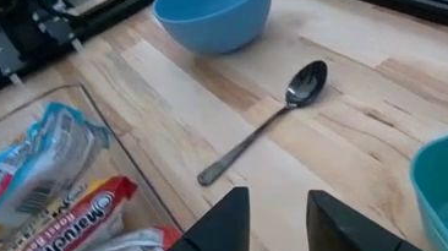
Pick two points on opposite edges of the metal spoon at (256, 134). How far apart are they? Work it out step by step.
Physical size: about 16.5 cm
Edges: (206, 185), (326, 65)
Size in the image = sqrt((326 - 206)^2 + (185 - 65)^2) = 170 px
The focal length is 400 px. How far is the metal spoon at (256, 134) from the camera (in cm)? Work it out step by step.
Distance = focal length * physical size / size in the image = 400 * 16.5 / 170 = 38.8 cm
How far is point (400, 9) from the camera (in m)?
0.456
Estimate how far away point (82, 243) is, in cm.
27.2
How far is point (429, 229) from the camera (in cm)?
24.0
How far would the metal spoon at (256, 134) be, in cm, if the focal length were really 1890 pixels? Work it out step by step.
Distance = focal length * physical size / size in the image = 1890 * 16.5 / 170 = 183.4 cm
